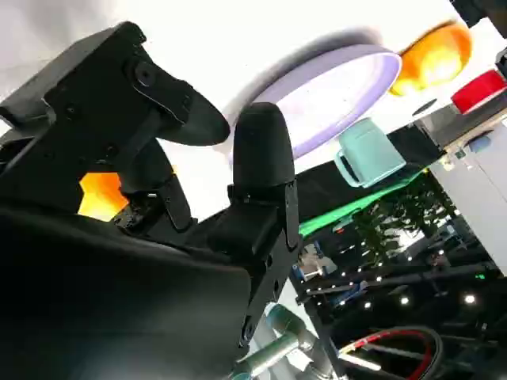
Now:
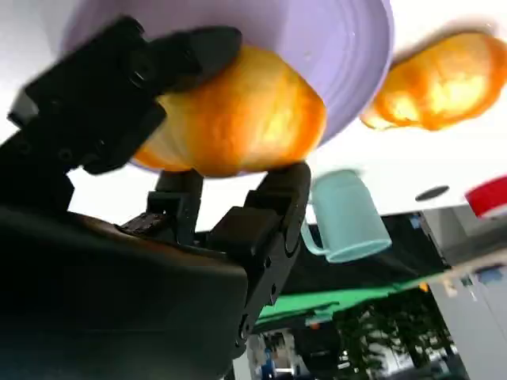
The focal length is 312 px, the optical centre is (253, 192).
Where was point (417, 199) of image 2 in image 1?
[413, 114]
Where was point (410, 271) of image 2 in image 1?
[413, 164]
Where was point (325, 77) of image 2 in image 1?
[354, 84]
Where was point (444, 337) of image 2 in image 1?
[448, 205]
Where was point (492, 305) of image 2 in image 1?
[485, 167]
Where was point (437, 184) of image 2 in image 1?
[428, 101]
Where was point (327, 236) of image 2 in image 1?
[360, 173]
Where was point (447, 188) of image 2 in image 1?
[435, 99]
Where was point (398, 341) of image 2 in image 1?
[408, 221]
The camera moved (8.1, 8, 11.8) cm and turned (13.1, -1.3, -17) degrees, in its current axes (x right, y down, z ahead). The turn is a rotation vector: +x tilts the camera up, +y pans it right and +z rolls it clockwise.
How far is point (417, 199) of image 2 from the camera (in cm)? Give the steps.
Same point in image 1: (413, 114)
Lens distortion: small
With the camera's turn undone = (413, 114) rotated by (-13.1, 1.3, 17) degrees = (425, 236)
Shift in y = 236 - 199 = 37 px
Pixels from centre = 236 - 192 = 44 px
Depth = (focal length * move down - pixels from centre * move ahead) / shift = (312 * 8 - 44 * 11.8) / 37 = (2496 - 519.2) / 37 = 1976.8 / 37 = 53.4 cm
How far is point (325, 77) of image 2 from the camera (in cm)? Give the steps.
Same point in image 1: (354, 84)
Lens distortion: small
With the camera's turn undone = (354, 84) rotated by (-13.1, 1.3, 17) degrees = (374, 191)
Shift in y = 191 - 77 = 114 px
Pixels from centre = 191 - 192 = -1 px
Depth = (focal length * move down - pixels from centre * move ahead) / shift = (312 * 8 - (-1) * 11.8) / 114 = (2496 - (-11.8)) / 114 = 2507.8 / 114 = 22.0 cm
